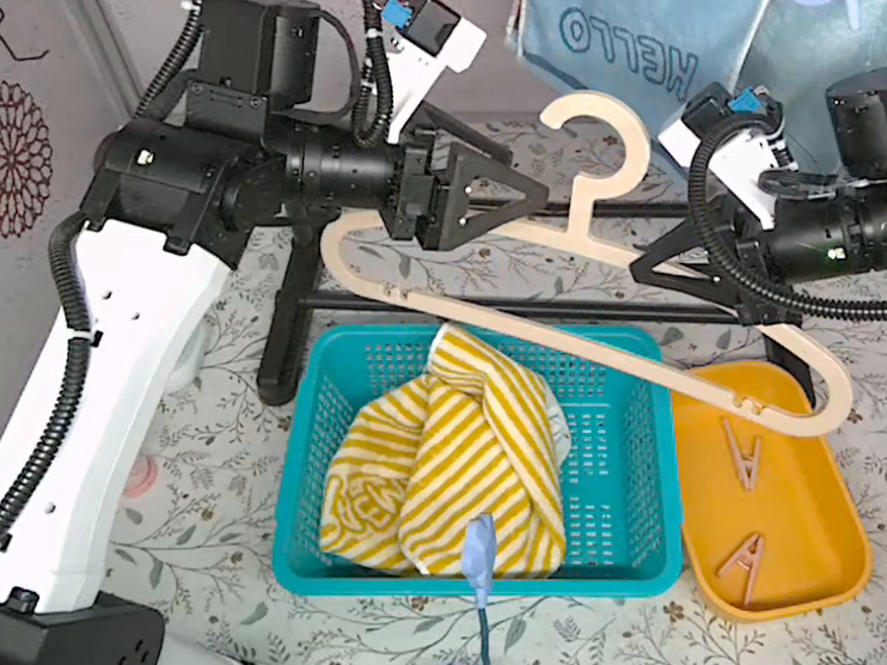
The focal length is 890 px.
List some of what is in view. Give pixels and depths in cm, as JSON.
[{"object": "peach pink clothespin", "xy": [746, 467], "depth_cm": 90.3}]
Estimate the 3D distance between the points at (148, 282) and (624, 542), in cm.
59.2
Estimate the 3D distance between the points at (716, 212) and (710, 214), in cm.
0.5
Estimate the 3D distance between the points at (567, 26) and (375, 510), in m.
0.50
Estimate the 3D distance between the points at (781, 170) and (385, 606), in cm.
56.4
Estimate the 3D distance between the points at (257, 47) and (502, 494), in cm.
50.9
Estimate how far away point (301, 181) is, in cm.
53.9
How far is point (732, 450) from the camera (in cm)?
92.0
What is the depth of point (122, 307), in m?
0.43
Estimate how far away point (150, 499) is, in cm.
90.5
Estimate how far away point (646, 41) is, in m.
0.79
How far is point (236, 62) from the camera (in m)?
0.49
